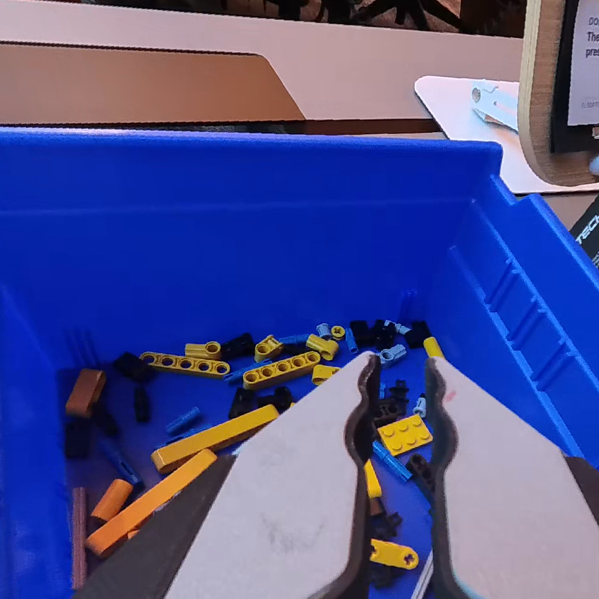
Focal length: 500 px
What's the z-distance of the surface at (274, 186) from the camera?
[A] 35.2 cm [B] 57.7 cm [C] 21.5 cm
C

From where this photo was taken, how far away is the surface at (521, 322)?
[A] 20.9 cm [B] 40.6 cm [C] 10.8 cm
A

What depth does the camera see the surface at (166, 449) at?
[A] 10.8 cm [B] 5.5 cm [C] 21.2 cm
C

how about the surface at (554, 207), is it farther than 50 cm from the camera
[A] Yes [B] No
B

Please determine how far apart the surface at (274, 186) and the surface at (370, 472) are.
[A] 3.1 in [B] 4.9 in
B

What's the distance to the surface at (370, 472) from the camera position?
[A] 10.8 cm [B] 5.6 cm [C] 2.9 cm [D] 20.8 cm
D

